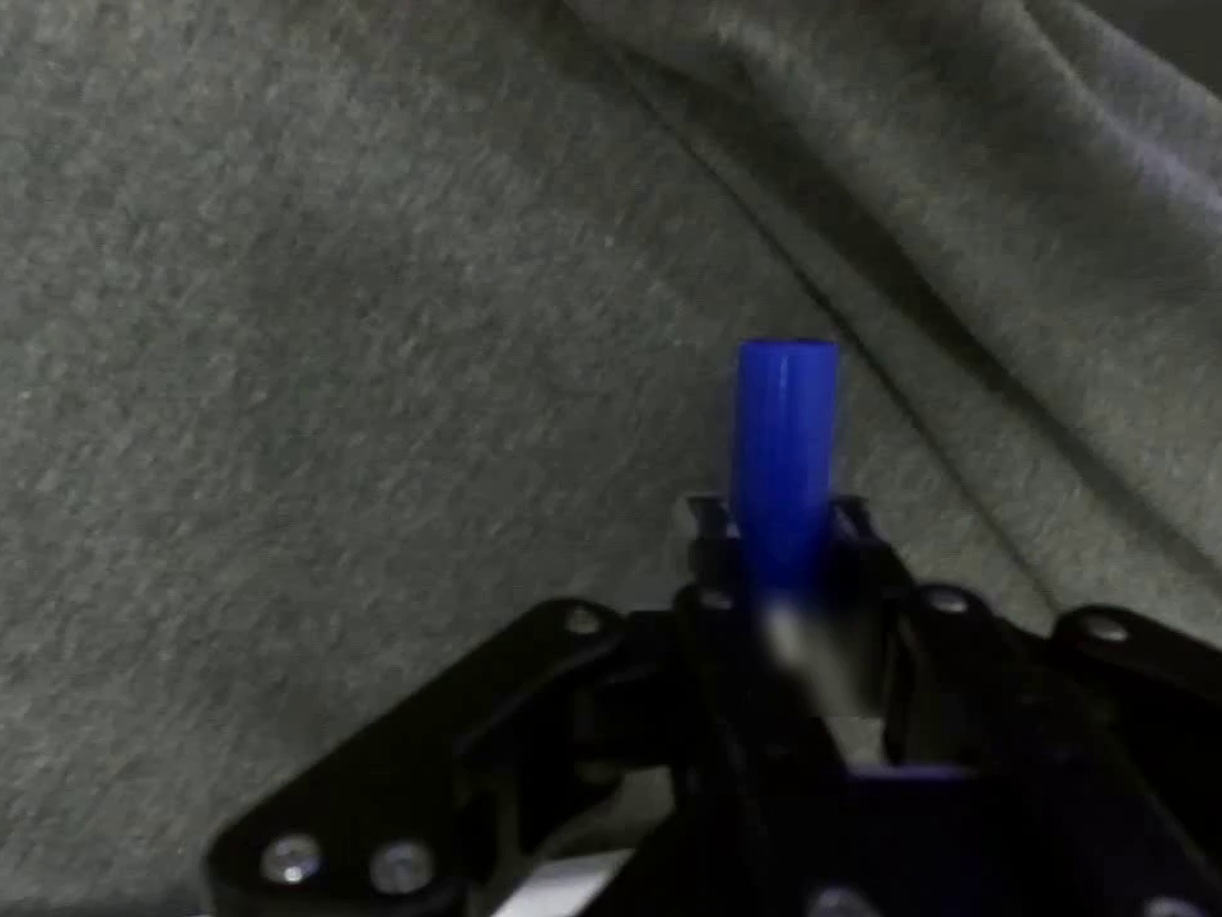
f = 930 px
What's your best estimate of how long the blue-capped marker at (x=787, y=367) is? 4.3 centimeters
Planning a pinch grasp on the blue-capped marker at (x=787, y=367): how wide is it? 1.6 centimeters
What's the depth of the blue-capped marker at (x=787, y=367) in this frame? 15.2 centimeters
